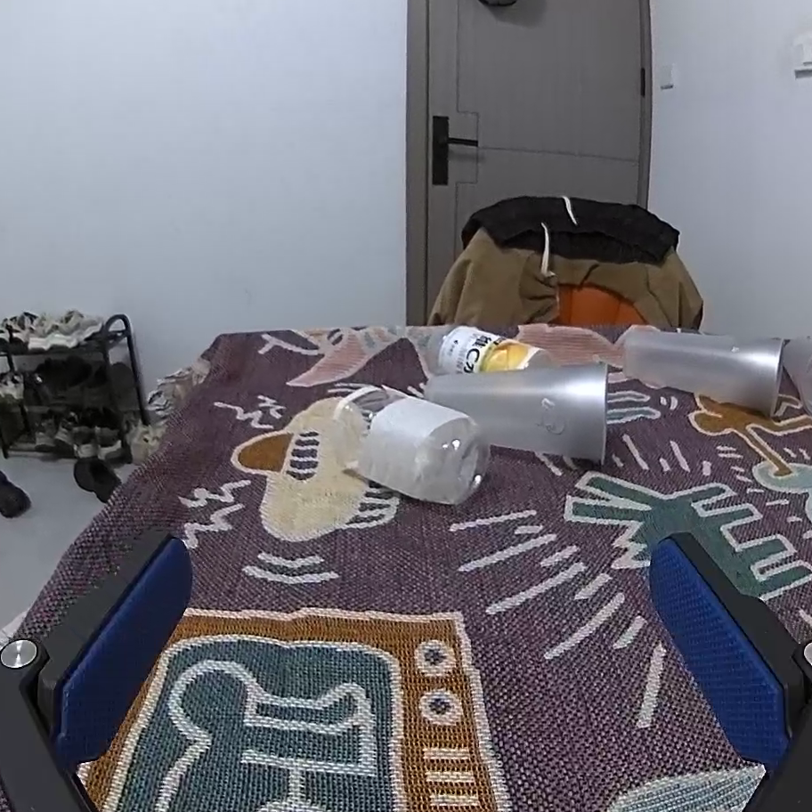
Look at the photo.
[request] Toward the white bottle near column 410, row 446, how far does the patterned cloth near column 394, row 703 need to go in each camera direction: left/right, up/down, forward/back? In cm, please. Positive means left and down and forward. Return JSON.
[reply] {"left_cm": -0.6, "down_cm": -10.9, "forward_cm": 14.1}
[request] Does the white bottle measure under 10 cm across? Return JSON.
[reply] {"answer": true}
